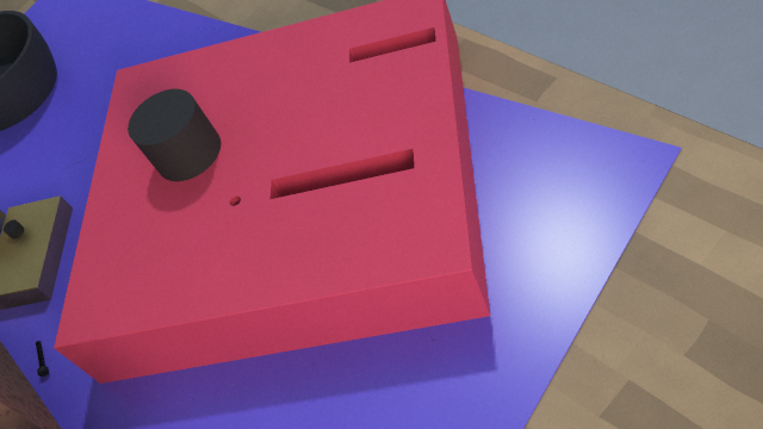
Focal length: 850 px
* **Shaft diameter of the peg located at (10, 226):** 1 centimetre
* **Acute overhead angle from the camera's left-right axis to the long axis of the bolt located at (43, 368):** 66 deg
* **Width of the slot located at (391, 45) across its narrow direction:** 1 centimetre
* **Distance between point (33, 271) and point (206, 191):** 13 centimetres
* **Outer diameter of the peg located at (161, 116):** 4 centimetres
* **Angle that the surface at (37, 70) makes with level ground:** 84 deg
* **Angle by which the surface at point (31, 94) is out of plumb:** 12 deg
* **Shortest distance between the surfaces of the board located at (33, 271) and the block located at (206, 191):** 4 centimetres
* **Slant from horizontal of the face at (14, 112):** 75 deg
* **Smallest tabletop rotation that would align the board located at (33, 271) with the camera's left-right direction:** 88 deg
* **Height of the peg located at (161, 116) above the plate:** 3 centimetres
